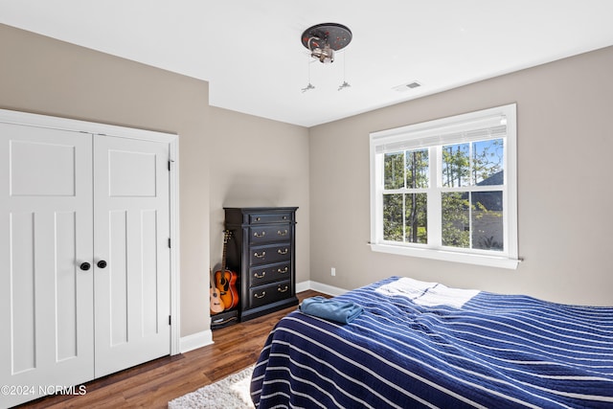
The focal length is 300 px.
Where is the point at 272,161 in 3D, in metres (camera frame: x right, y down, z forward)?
(-0.51, -0.64, 4.50)

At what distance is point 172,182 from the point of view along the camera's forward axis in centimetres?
287

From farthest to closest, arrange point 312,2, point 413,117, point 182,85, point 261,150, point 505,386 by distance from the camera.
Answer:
point 261,150 → point 413,117 → point 182,85 → point 312,2 → point 505,386

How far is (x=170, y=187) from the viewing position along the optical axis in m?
2.87

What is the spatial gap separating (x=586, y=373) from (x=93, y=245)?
316cm

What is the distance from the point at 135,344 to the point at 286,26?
113 inches

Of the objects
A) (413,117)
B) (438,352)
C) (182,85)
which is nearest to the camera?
(438,352)

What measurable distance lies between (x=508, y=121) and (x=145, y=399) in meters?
3.89

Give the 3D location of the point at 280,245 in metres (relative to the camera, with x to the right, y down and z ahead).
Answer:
(-0.35, 0.55, 4.04)

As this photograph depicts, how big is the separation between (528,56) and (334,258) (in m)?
3.24

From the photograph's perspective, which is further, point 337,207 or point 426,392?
point 337,207

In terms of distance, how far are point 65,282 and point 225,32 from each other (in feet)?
7.41

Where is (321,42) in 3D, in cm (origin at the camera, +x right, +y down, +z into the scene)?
(11, -121, 225)

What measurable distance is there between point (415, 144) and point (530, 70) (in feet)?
4.10

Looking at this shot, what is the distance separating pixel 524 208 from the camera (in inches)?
111

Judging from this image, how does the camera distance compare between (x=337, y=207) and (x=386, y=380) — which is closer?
(x=386, y=380)

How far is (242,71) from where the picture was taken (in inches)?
113

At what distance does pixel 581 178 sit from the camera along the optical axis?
8.29 ft

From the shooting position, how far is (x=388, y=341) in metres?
1.57

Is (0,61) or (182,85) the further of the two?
(182,85)

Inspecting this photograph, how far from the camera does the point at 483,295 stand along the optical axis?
91.6 inches

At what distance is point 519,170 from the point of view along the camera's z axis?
113 inches

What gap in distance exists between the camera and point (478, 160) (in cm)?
323
